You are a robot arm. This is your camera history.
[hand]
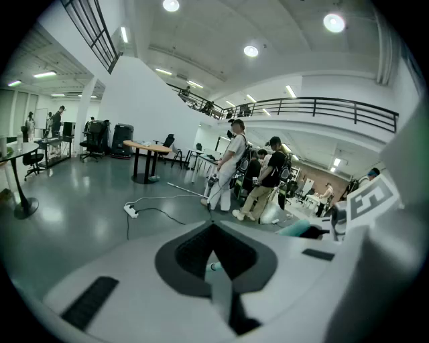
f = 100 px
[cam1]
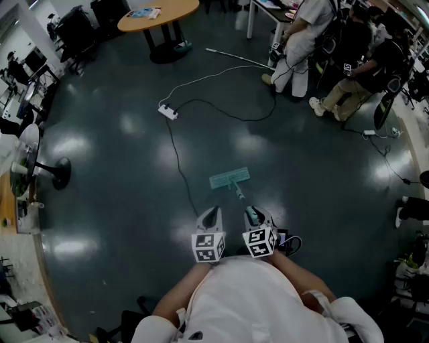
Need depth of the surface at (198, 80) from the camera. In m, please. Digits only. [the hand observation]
3.79
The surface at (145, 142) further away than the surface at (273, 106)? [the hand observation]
no
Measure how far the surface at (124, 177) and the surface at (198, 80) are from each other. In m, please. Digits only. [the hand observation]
5.07
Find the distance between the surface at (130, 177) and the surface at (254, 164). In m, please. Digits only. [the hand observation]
2.61
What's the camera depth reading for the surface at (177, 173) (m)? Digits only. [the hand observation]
2.86
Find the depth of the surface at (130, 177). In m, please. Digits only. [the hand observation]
1.71
